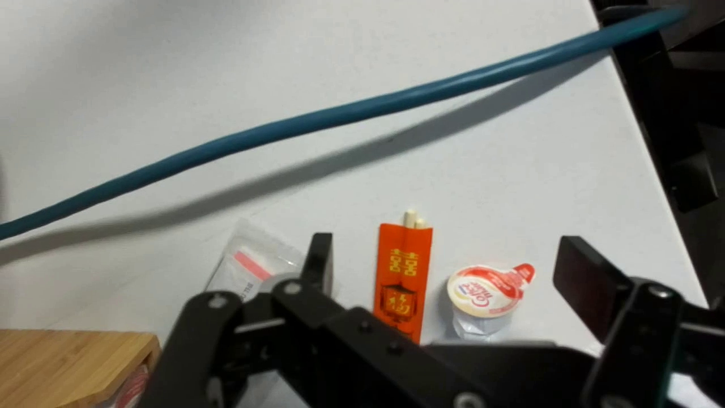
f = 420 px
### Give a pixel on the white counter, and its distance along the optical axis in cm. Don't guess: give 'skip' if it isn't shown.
<510, 187>, 20 centimeters

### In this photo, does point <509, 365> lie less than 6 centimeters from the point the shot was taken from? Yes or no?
no

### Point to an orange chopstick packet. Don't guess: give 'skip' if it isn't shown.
<402, 277>

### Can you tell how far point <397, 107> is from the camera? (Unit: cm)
17 centimeters

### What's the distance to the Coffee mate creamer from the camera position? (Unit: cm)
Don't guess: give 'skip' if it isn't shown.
20 centimeters

